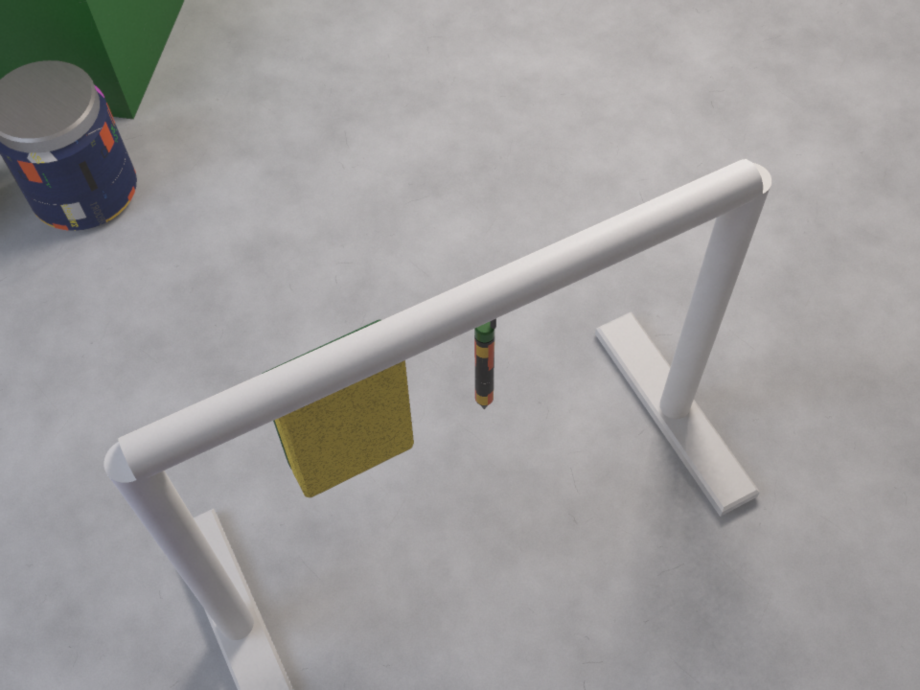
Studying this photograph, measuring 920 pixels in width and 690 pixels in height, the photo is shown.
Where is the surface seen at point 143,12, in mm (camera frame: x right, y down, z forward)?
(-260, -273, 909)

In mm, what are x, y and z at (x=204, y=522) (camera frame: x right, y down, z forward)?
(-168, 117, 727)

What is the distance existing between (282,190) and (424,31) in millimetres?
206

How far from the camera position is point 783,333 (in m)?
0.806

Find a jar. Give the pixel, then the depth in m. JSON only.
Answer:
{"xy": [63, 146], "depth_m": 0.784}

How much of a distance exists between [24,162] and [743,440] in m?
0.543

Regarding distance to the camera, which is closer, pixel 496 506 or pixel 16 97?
pixel 496 506

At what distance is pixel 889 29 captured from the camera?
0.959 metres

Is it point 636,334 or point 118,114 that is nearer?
point 636,334

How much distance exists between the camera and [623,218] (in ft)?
1.734

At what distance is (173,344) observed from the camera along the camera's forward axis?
810 millimetres

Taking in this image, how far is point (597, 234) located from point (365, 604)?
0.314m

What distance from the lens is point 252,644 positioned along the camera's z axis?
68.6cm

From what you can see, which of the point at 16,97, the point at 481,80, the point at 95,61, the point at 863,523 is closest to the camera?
the point at 863,523

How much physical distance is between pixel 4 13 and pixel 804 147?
2.075 ft

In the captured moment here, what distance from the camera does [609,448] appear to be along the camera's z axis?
0.763 m

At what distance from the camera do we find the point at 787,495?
2.438ft

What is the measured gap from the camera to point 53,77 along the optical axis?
0.801 metres
